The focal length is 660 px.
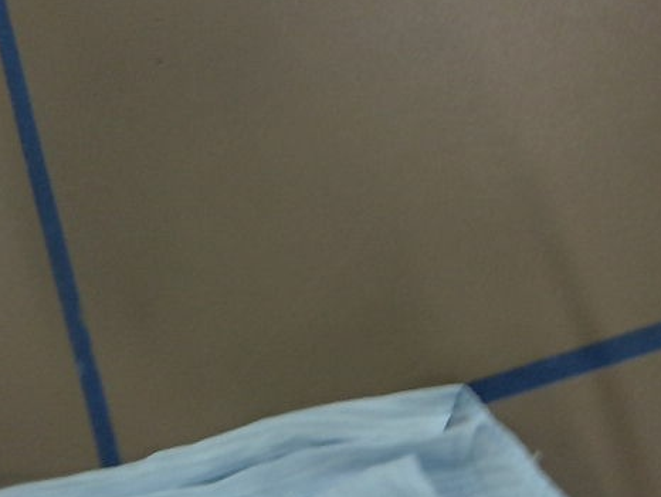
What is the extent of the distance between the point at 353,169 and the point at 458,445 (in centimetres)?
12.1

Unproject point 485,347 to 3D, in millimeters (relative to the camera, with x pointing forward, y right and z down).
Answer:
(262, 62, 39)

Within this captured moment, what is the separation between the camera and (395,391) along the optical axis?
0.879 feet

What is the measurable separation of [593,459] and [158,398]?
18.0 cm

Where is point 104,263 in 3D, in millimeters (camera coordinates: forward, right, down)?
(301, -104, 7)

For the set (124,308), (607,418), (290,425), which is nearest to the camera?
(607,418)

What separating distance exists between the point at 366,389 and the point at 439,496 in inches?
1.93

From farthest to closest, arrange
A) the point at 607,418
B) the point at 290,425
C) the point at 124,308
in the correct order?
the point at 124,308 → the point at 290,425 → the point at 607,418

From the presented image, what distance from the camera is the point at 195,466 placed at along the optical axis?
27.9 cm

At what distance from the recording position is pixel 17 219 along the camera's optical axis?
313 mm

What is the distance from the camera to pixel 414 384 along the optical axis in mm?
267

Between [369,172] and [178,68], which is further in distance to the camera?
[178,68]

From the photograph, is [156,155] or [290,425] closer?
[290,425]

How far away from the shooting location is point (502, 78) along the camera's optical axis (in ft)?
0.897

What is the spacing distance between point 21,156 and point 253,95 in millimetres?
119

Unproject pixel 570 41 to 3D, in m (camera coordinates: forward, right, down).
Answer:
(0.269, 0.099, -0.085)

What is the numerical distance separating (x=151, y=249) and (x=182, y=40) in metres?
0.099

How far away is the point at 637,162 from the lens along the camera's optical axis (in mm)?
259

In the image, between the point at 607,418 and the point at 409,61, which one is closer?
the point at 607,418

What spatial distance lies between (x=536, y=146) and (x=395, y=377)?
0.362 ft

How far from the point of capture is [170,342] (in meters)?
0.290

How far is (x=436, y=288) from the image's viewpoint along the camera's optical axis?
26.9 cm

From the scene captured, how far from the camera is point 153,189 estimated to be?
0.301m
